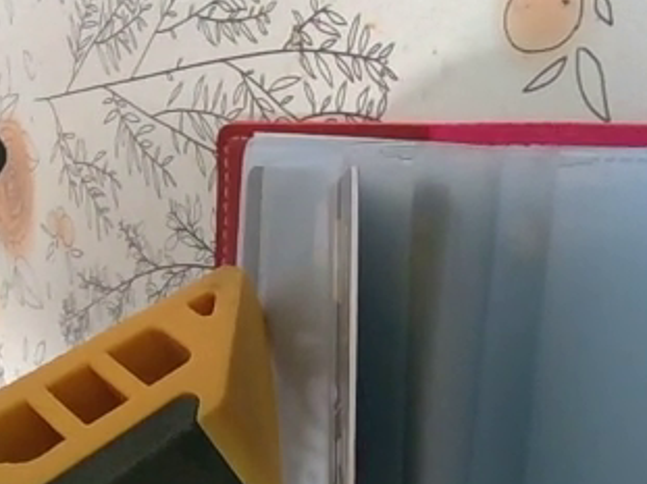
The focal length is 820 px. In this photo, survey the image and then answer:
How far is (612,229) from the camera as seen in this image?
0.343ft

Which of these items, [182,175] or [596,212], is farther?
[182,175]

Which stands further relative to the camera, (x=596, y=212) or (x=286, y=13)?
(x=286, y=13)

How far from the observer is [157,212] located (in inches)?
7.97

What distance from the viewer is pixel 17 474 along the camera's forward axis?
4.08 inches

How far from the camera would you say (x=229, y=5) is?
0.567 feet

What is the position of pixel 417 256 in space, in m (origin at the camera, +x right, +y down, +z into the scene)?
(0.015, 0.002, 0.128)

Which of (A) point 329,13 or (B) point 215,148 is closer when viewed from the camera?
(A) point 329,13

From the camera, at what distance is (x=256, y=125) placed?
0.545 ft

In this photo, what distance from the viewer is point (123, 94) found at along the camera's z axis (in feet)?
0.695

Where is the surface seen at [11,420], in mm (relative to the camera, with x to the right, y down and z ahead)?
(-44, 25, 115)

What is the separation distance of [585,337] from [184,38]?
0.119 metres

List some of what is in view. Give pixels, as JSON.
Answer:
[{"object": "thin pale sheet", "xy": [346, 358]}]

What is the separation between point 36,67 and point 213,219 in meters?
0.106

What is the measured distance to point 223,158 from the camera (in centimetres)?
17.6

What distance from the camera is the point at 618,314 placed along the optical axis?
103 millimetres

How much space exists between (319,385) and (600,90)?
65mm

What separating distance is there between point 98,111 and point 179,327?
111 mm
